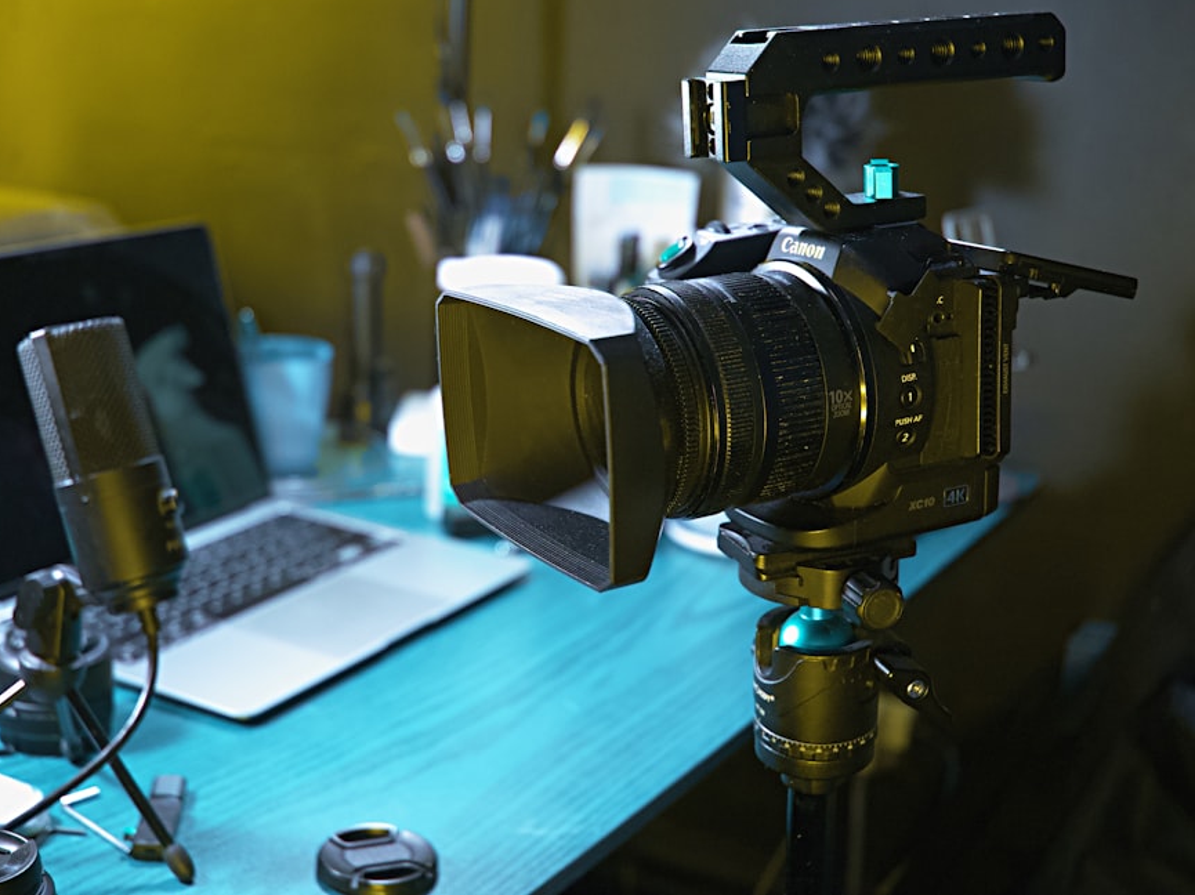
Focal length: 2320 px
Q1. The black cable at (x=118, y=739) is how far from the camera? Round it. Reply in plain English.
A1. I'd estimate 101 centimetres.

Q2. The camera lens is how far from the camera? Round it. Reply in plain English.
A2. I'd estimate 95 centimetres.

Q3. The condenser microphone is how far from the camera? Round it. Reply in plain English.
A3. I'd estimate 104 centimetres.

Q4. The spot at pixel (x=934, y=413) is how far from the camera? Round it. Reply in plain English.
A4. I'd estimate 99 centimetres.

Q5. The tripod at (x=60, y=688) is how far from the camera? Round it. Reply in plain English.
A5. I'd estimate 105 centimetres.

Q6. The laptop keyboard is how far from the camera? Round it. Reply in plain English.
A6. I'd estimate 132 centimetres.

Q7. Is the spot at pixel (x=32, y=285) nearer to the camera than the spot at pixel (x=347, y=17), or the other way round? Reply in plain English.
A7. The spot at pixel (x=32, y=285).

Q8. Tell me the distance between the tripod at (x=60, y=688) and the laptop keyboard at (x=243, y=576). Round it. Reply in plain English.
A8. My estimate is 27 centimetres.

